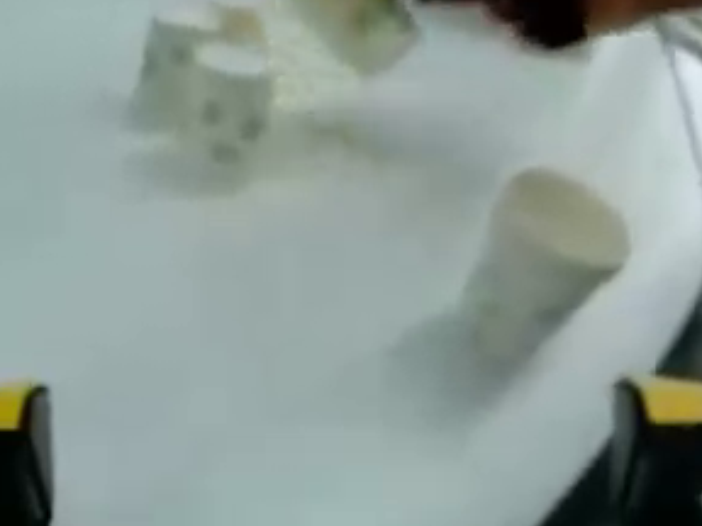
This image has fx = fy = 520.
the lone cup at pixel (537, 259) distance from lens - 8.8 inches.
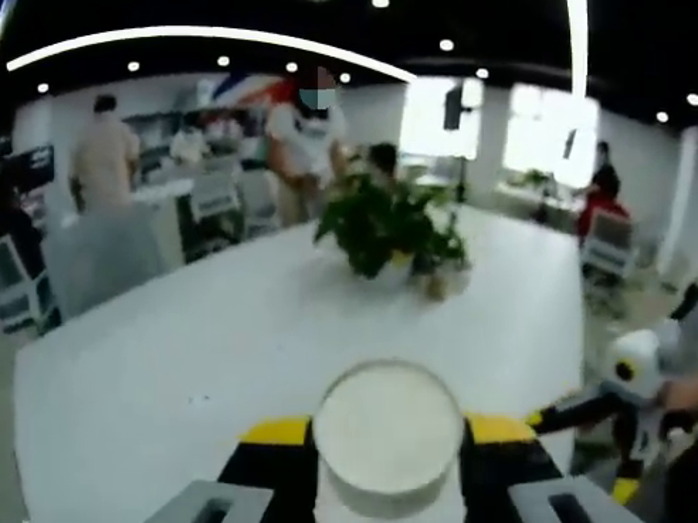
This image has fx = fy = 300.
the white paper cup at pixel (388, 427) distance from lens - 3.4 inches.
